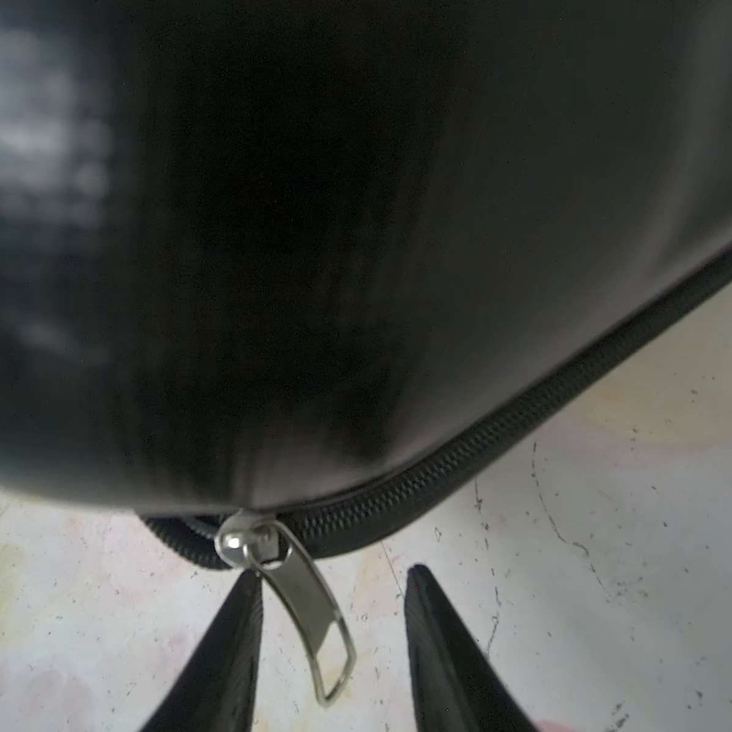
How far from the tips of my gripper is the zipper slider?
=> ~1.4 cm
